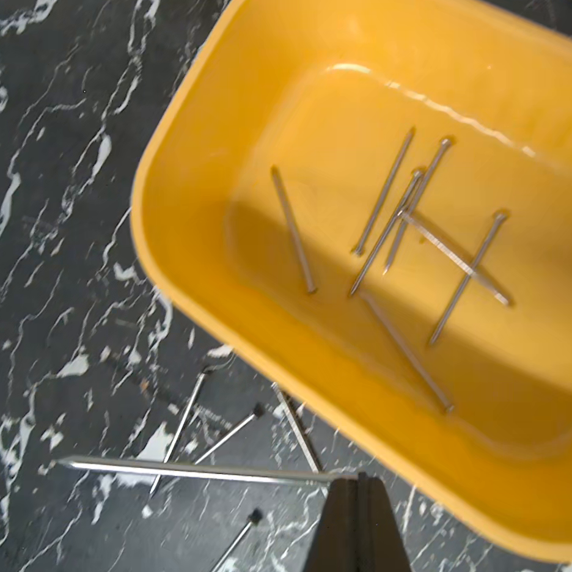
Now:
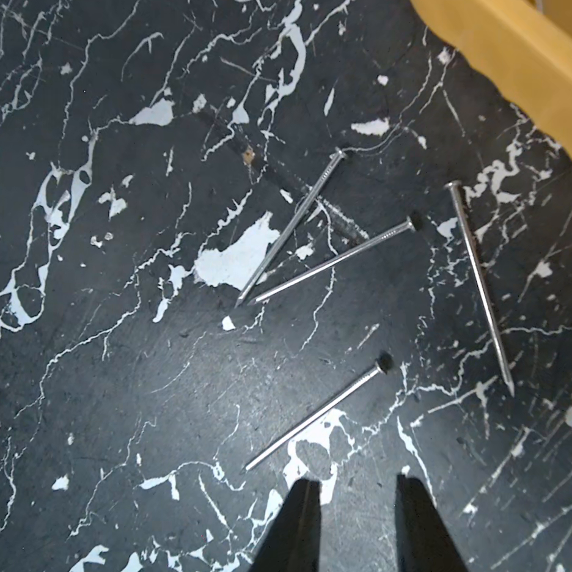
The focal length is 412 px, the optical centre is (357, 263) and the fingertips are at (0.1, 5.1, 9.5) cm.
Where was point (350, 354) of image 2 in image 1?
[233, 514]
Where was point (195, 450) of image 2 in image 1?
out of view
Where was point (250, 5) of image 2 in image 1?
[130, 280]
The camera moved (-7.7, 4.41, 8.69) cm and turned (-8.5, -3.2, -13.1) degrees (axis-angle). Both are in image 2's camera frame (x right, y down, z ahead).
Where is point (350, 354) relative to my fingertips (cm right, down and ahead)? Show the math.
In image 1: (233, 514)
Lens distortion: small
Without the rotation = (233, 514) rotated by (8.5, 3.2, 13.1) degrees = (223, 405)
Disparity in x = 223 - 350 = -127 px
Pixels from centre = 223 - 357 = -134 px
Depth = (focal length × move right - pixels from centre × move ahead) / disparity = (412 × (-7.7) - (-134) × 8.69) / (-127) = (-3172.4 - (-1164.46)) / (-127) = -2007.94 / (-127) = 15.8 cm
Right of the camera ≈ -0.3 cm
Down from the camera ≈ 3.2 cm
Offset = (right, down, depth) - fingertips = (-0.3, 3.2, 15.8) - (0.1, 5.1, 9.5) = (-0.4, -1.9, 6.3) cm
If I closed now, would that point be between the fingertips? no
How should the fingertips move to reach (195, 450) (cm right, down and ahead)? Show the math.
In image 1: out of view, so can't triangulate
Depth by eye ≈ 17.6 cm
Right of the camera ≈ -6.9 cm
Down from the camera ≈ 7.4 cm
Offset = (right, down, depth) - fingertips = (-6.9, 7.4, 17.6) - (0.1, 5.1, 9.5) = (-7.0, 2.3, 8.1) cm
If I closed now, would that point be between the fingertips? no
